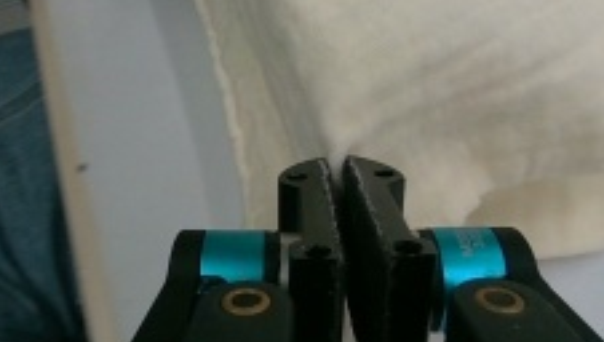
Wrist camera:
Please give distance of the surface at (x=20, y=223) from the surface at (x=573, y=70). Roughly is fine. Spell it out.
twenty-eight centimetres
Please give distance of the surface at (x=260, y=276) from the surface at (x=76, y=76). Roughly is fine. Spell it out.
seventeen centimetres
Please give distance of the surface at (x=28, y=249) from the surface at (x=38, y=132). Roughly is fine. Spell it out.
six centimetres
Which one is less deep in the scene, the surface at (x=573, y=70) or the surface at (x=38, y=132)?
the surface at (x=573, y=70)
Let me know the depth of the surface at (x=28, y=249). Roughly is fine. Spell it out.
thirty centimetres
What distance is the surface at (x=260, y=276) from the camera at? Roughly is fine. Spell it out.
eight centimetres
Is it the surface at (x=22, y=46) or the surface at (x=76, y=76) that's farther from the camera?
the surface at (x=22, y=46)
